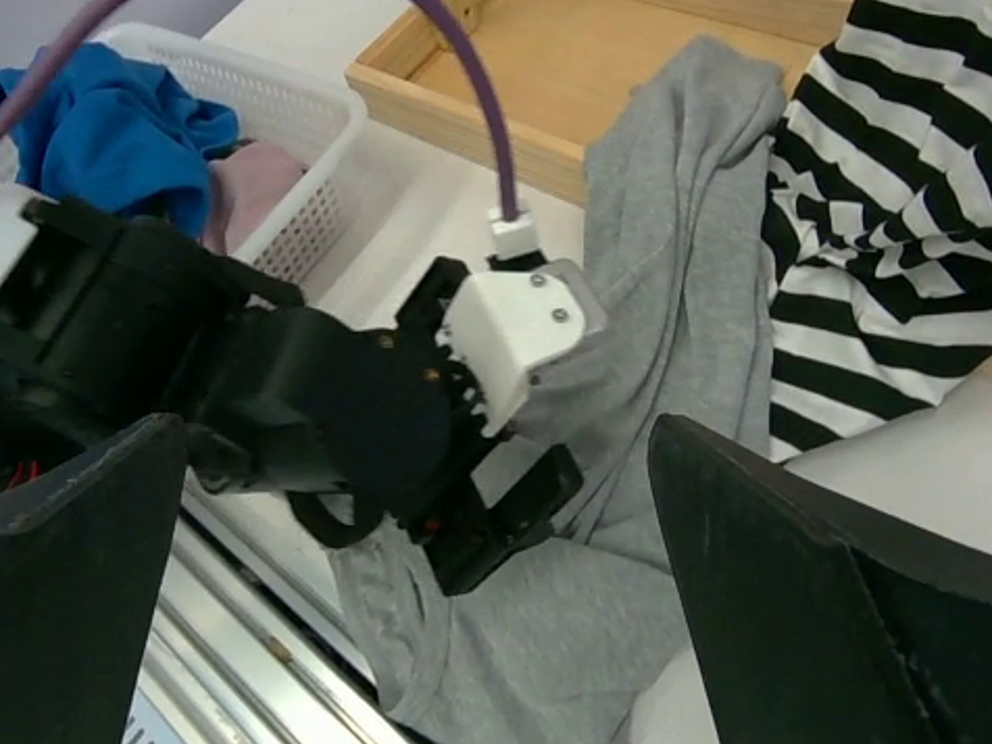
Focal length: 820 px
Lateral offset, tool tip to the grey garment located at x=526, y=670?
Right: 5.7 cm
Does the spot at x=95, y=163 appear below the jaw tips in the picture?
No
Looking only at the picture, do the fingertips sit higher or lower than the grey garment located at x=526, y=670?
Higher
